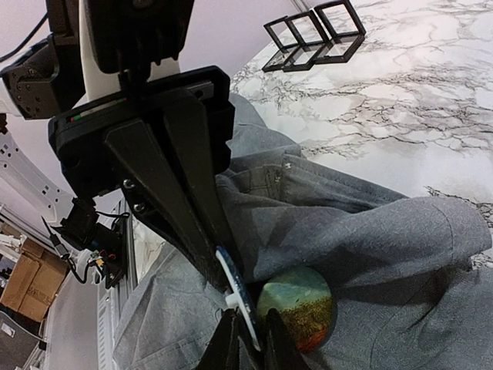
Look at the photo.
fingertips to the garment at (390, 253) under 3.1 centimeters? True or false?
False
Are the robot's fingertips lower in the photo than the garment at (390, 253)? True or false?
True
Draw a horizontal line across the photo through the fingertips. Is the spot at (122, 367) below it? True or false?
True
